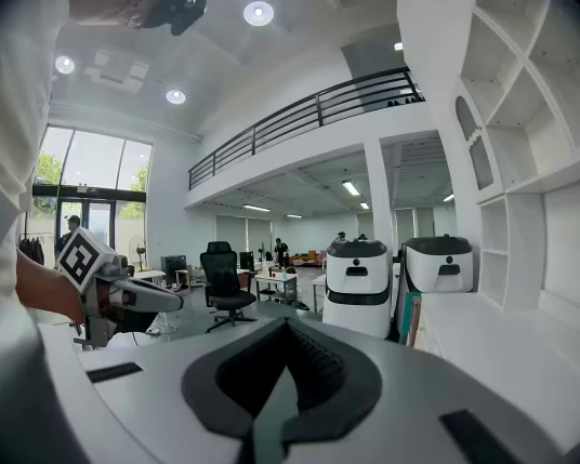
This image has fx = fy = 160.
How far is pixel x=168, y=281 from me, looking through this camera? Use a full sentence.
=> Along the camera's viewing axis, pixel x=168, y=281 is 337cm out.
How much more depth does pixel x=294, y=153 have than pixel x=422, y=287? Use a full sentence.
=> The range offset of pixel x=294, y=153 beyond pixel x=422, y=287 is 165cm.
Quick one: depth of pixel x=331, y=166? Use a full sentence.
=> Relative to the camera, pixel x=331, y=166 sits at a depth of 333cm.
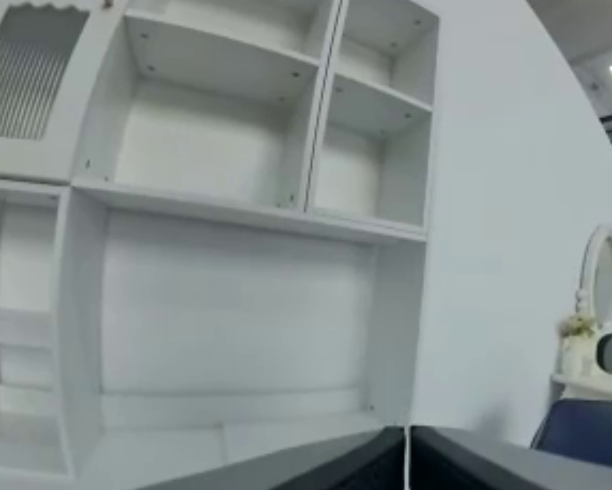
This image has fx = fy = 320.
How far is pixel x=461, y=110 from me, looking through this camera? Use a full sentence.
=> Along the camera's viewing axis, pixel x=461, y=110 is 105cm out.
How much more depth does pixel x=589, y=208 have than pixel x=155, y=262? Use a full sentence.
=> The range offset of pixel x=589, y=208 beyond pixel x=155, y=262 is 56cm.
Quick one: depth of pixel x=322, y=161? Use a full sentence.
=> Relative to the camera, pixel x=322, y=161 sits at a depth of 91cm.
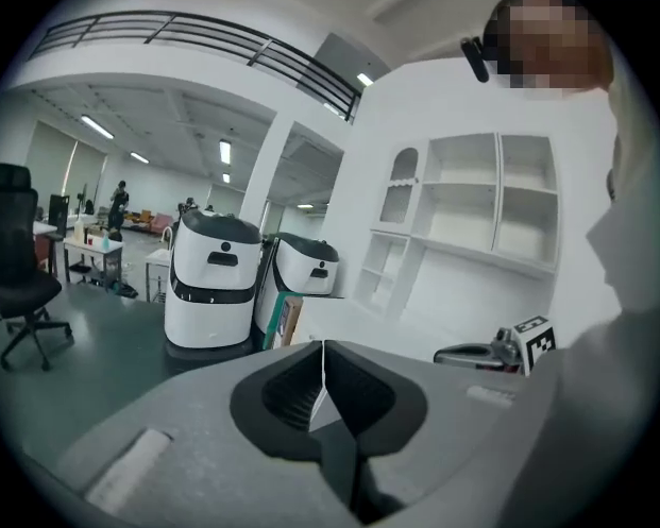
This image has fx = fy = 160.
How far is pixel x=310, y=148 from me, looking through this camera? Use a full sentence.
=> Along the camera's viewing axis, pixel x=310, y=148 is 240cm out.
How much more depth does pixel x=303, y=130 have than pixel x=216, y=288? Use a full sentence.
=> The range offset of pixel x=303, y=130 beyond pixel x=216, y=288 is 89cm.
Quick one: depth of pixel x=471, y=207? Use a full sentence.
=> Relative to the camera, pixel x=471, y=207 sits at a depth of 76cm.
